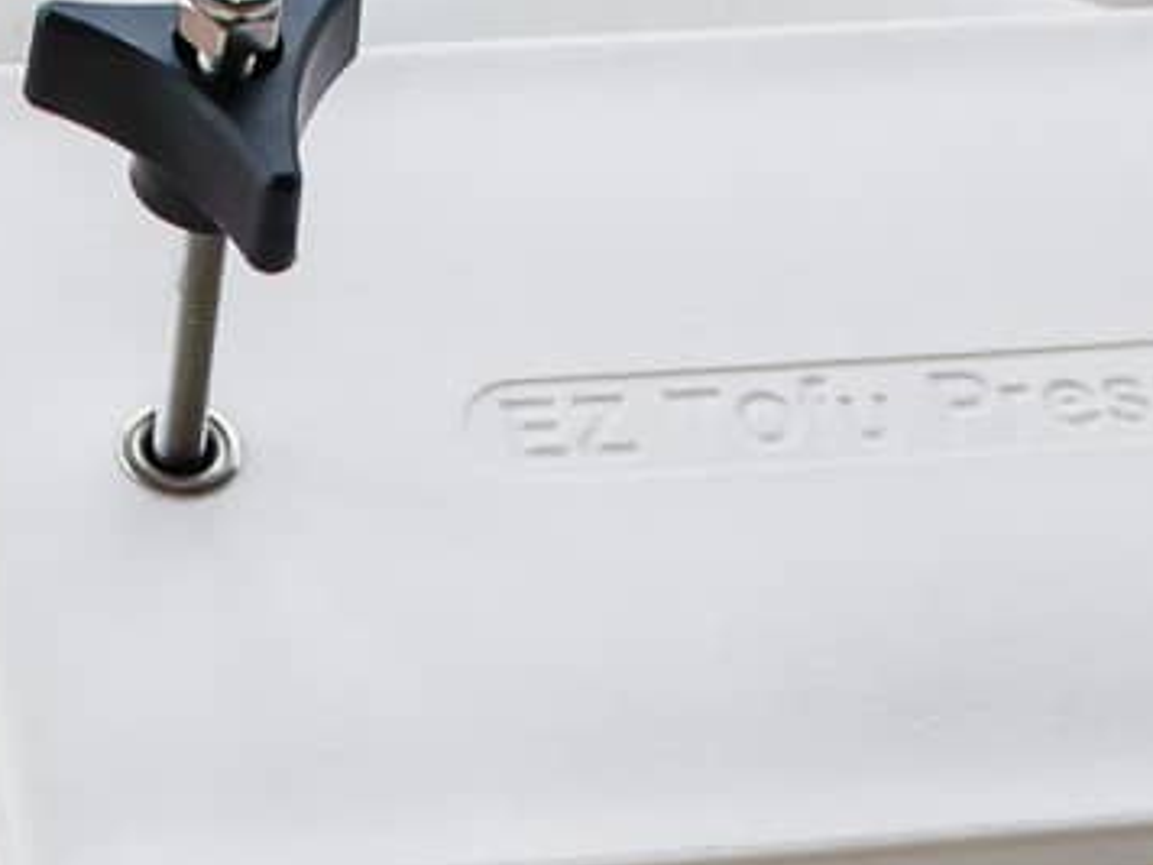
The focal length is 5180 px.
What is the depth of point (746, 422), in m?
0.596
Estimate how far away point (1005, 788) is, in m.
0.567
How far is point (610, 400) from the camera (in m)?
0.595
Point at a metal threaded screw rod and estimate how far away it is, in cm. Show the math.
Pixel: (192, 357)
Edges: (179, 474), (208, 231)
Apparent span = √((208 − 179)² + (474 − 231)²) = 245 px
Actual span ≈ 2.7 cm
Depth = focal length × actual span / apparent span = 5180 × 2.7 / 245 = 57.1 cm
